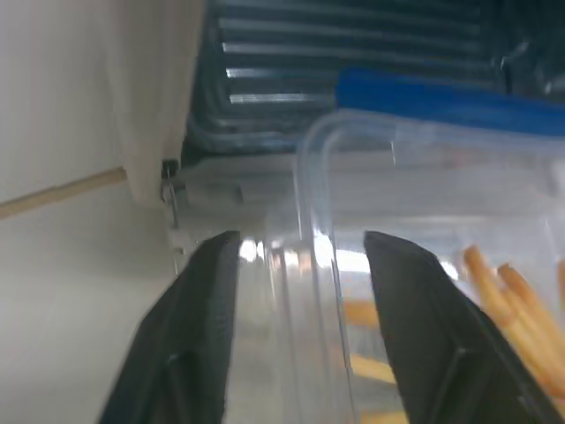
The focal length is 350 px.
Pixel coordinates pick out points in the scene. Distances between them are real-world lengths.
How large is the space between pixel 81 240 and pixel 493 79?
25.6 centimetres

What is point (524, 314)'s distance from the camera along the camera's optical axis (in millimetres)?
194

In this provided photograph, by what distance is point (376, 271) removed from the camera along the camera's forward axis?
0.09m

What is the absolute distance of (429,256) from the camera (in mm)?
80

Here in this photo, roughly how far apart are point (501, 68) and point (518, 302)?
5.86 inches

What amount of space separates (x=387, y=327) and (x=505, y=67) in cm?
22.3

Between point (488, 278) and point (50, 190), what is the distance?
23.7cm

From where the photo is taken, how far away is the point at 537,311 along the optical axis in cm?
19.8

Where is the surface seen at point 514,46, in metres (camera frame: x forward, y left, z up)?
(0.235, -0.159, 0.115)

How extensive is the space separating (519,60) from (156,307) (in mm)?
274

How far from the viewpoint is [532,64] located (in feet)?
0.76

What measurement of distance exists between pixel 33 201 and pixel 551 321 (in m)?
0.28

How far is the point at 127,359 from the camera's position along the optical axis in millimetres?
63

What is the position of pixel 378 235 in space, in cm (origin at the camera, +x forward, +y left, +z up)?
(9.5, -2.6, -0.6)

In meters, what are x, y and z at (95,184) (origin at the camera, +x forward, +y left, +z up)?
(0.171, 0.092, 0.014)

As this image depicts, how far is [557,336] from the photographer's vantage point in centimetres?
18.9

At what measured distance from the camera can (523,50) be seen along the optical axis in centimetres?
23.4

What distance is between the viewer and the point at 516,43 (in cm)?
23.6
